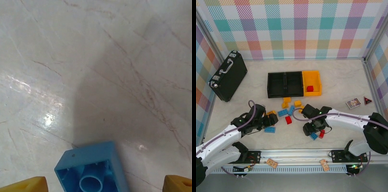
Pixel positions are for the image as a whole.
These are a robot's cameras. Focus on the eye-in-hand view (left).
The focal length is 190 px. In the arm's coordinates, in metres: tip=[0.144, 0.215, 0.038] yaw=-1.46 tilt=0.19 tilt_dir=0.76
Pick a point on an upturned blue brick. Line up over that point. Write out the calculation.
Upturned blue brick: at (92, 184)
Where the gripper would land: (106, 173)
Gap right in the picture ≈ -0.008 m
Gap up in the picture ≈ -0.009 m
Picture right, in the arm's axes = (cos(yaw), sin(yaw)) = (cos(-1.46), sin(-1.46)) = (0.111, -0.994)
Picture up, in the arm's axes = (-sin(yaw), cos(yaw)) = (0.994, 0.111)
Move = gap right × picture right + gap up × picture up = -0.008 × (0.111, -0.994) + (-0.009) × (0.994, 0.111) = (-0.010, 0.007) m
Target = tip + move = (0.144, 0.215) + (-0.010, 0.007) = (0.134, 0.222) m
Distance to move = √((-0.010)² + 0.007²) = 0.012 m
Lined up to begin with (within 0.02 m)? 0.012 < 0.02, so yes
